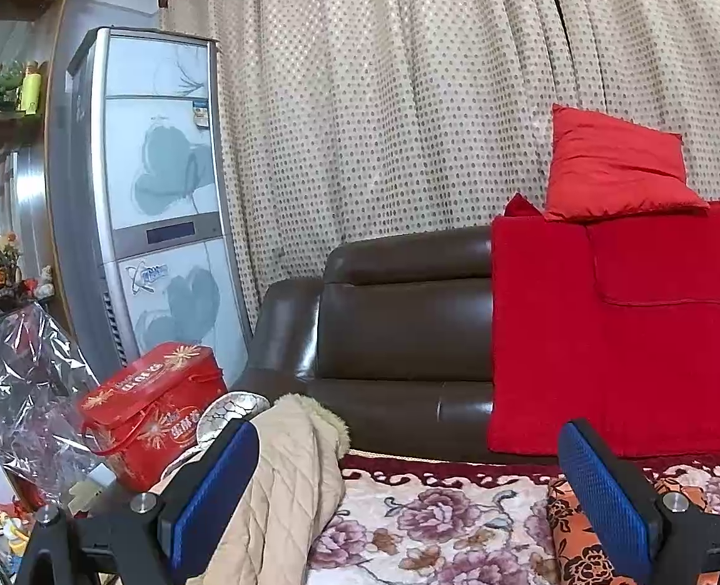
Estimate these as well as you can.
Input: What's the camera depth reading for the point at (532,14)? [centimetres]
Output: approx. 80.3 centimetres
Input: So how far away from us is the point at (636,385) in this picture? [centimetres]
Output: approx. 59.4 centimetres
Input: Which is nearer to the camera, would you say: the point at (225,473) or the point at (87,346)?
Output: the point at (225,473)
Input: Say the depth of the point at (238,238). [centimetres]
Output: approx. 131.0 centimetres
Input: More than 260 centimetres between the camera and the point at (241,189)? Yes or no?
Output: no
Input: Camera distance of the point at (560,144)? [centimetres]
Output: approx. 86.5 centimetres
